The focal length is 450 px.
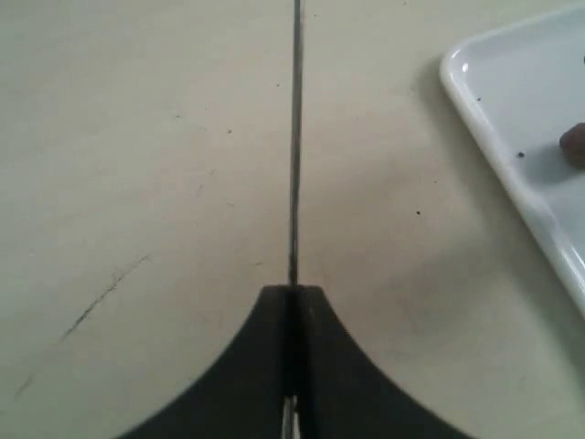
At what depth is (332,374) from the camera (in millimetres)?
76

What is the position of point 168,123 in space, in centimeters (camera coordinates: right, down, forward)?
(-9.1, -5.7, 33.7)

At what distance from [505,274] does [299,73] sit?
197 millimetres

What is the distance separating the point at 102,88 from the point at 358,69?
8.05 inches

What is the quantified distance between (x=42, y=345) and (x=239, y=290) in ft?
0.40

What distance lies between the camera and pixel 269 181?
0.981 feet

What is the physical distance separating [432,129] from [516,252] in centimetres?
9.4

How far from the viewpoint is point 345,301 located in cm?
25.4

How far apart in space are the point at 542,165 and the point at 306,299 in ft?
0.74

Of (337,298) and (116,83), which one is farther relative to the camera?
(116,83)

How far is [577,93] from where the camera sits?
0.960 ft

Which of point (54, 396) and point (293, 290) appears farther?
point (54, 396)

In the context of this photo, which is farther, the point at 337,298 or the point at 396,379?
the point at 337,298

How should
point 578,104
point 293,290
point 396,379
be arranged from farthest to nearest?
point 578,104 → point 396,379 → point 293,290

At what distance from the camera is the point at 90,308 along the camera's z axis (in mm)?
276

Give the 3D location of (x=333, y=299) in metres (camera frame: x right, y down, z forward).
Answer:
(0.024, 0.057, 0.256)

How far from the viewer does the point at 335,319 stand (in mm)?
97

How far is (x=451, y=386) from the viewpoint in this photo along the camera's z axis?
8.93 inches

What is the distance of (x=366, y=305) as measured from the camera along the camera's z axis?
25.1 centimetres

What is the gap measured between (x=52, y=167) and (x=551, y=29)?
369 mm

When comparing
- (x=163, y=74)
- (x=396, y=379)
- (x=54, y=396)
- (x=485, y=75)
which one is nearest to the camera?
(x=396, y=379)

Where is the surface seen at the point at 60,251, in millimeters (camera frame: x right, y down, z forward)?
(-151, 35, 298)

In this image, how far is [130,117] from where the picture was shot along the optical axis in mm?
346
